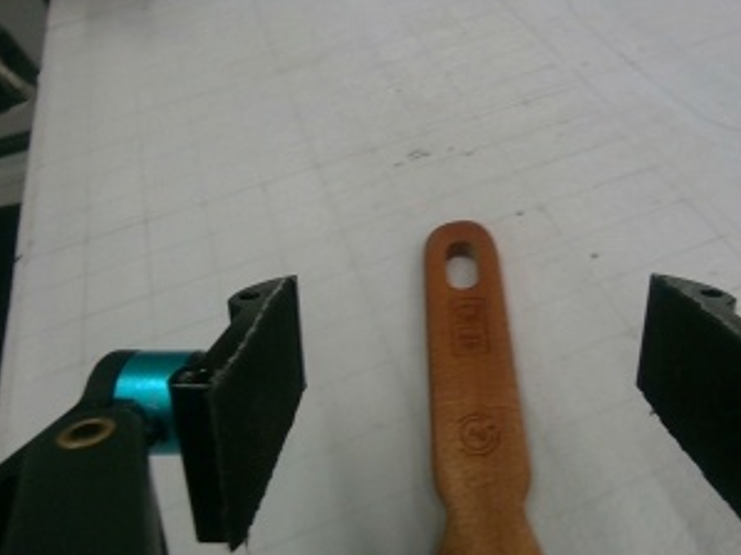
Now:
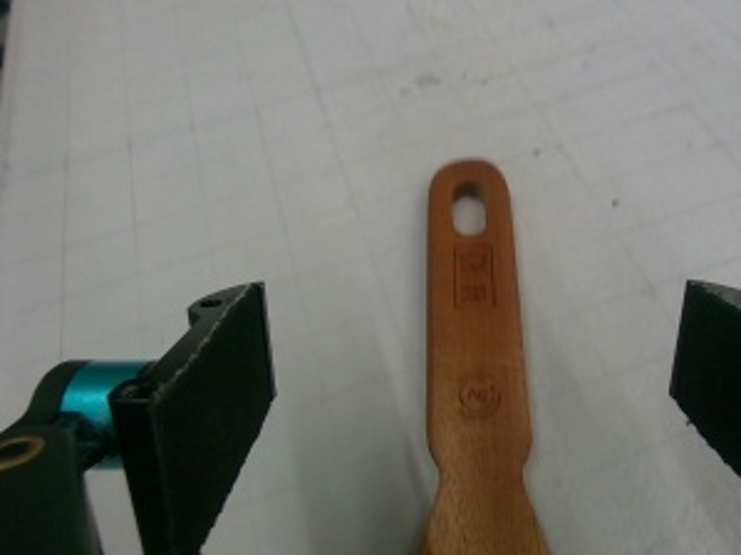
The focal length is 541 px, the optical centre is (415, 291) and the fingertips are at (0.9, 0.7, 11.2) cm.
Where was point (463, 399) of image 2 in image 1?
[464, 439]
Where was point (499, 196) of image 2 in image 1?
[488, 253]
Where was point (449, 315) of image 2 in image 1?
[448, 362]
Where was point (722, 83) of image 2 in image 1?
[682, 147]
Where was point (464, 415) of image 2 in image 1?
[466, 453]
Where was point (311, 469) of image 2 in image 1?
[324, 513]
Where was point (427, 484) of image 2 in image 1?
[434, 522]
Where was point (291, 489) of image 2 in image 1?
[308, 532]
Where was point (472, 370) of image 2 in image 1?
[471, 412]
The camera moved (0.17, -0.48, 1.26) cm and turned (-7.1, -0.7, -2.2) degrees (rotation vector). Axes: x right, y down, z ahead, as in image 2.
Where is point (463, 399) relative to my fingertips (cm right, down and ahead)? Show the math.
Same point in image 1: (464, 439)
Lens distortion: small
Without the rotation = (464, 439) rotated by (7.1, 0.7, 2.2) degrees = (465, 371)
Parallax in y = 371 - 399 = -28 px
Pixels from centre = 371 - 291 = 80 px
Depth = (focal length × move down - pixels from centre × move ahead) / parallax = (541 × (-0.48) - 80 × 1.26) / (-28) = (-259.68 - 100.8) / (-28) = -360.48 / (-28) = 12.9 cm
Right of the camera = (x - centre x) × depth / focal length = (463 - 415) × 12.9 / 541 = 1.1 cm
Down from the camera = (y - centre y) × depth / focal length = (399 - 291) × 12.9 / 541 = 2.6 cm
From the fingertips = (right, down, depth) - fingertips = (1.1, 2.6, 12.9) - (0.9, 0.7, 11.2) = (0.2, 1.9, 1.7) cm
Between the fingers? no
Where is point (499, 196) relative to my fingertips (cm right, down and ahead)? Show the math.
Same point in image 1: (488, 253)
Lens distortion: small
Without the rotation = (488, 253) rotated by (7.1, 0.7, 2.2) degrees = (499, 188)
Parallax in y = 188 - 196 = -8 px, too small to triangulate
Estimated depth ≈ 16.2 cm
Right of the camera = (x - centre x) × depth / focal length = (499 - 415) × 16.2 / 541 = 2.5 cm
Down from the camera = (y - centre y) × depth / focal length = (196 - 291) × 16.2 / 541 = -2.8 cm
From the fingertips = (right, down, depth) - fingertips = (2.5, -2.8, 16.2) - (0.9, 0.7, 11.2) = (1.6, -3.5, 5.0) cm
Between the fingers? no
